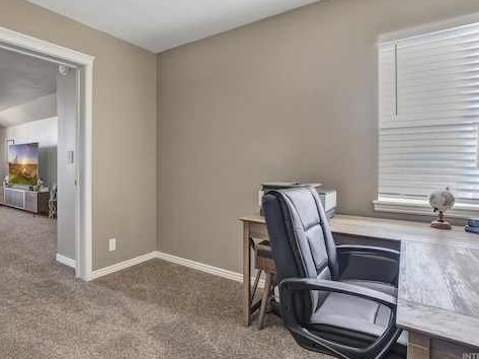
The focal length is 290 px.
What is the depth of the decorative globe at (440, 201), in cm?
176.0
